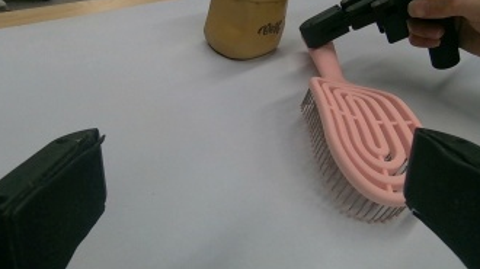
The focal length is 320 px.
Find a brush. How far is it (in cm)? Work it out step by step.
Location: (362, 124)
Opposite edges: (313, 147), (412, 112)
Size in pixels = sqrt((412 - 313)^2 + (147 - 112)^2) = 105 px
True size: about 7.1 cm
Depth = focal length * true size / size in pixels = 320 * 7.1 / 105 = 21.6 cm
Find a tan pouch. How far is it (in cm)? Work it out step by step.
Location: (245, 19)
Opposite edges: (211, 2), (283, 18)
Size in pixels = sqrt((283 - 211)^2 + (18 - 2)^2) = 74 px
True size: about 7.3 cm
Depth = focal length * true size / size in pixels = 320 * 7.3 / 74 = 31.6 cm
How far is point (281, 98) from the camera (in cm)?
27.8
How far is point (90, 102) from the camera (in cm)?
24.4
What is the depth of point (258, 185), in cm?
19.9
